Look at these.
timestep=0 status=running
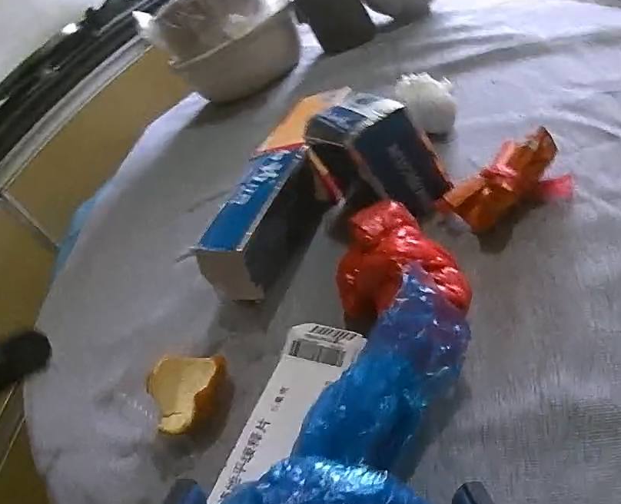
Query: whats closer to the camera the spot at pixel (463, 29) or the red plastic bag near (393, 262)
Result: The red plastic bag near (393, 262)
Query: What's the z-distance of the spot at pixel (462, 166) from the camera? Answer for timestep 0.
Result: 0.283 m
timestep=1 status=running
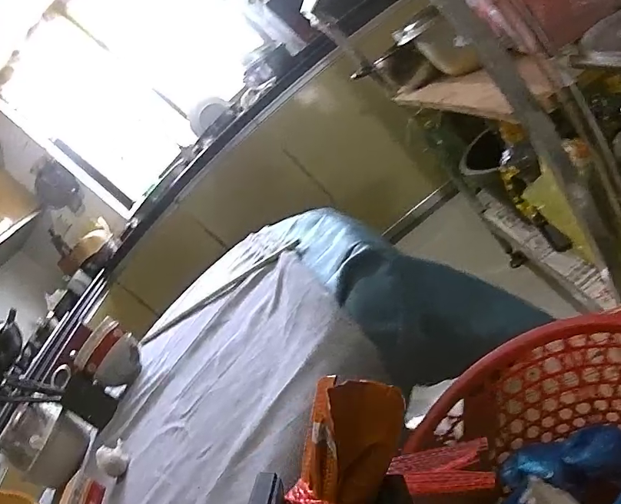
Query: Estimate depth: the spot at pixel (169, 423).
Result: 0.523 m
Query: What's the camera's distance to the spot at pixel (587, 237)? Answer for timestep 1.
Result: 0.539 m
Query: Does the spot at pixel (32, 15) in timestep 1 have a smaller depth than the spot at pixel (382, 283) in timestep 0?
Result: No
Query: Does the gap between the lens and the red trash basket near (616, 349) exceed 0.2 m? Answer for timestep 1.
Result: Yes
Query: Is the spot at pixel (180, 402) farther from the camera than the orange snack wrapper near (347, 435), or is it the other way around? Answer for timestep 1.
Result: The spot at pixel (180, 402)
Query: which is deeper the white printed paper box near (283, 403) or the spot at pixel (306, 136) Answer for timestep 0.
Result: The spot at pixel (306, 136)
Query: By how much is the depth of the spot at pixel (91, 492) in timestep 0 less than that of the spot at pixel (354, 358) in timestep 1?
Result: 0.125 m
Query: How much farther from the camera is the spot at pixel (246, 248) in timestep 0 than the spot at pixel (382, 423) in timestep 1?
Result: 0.141 m
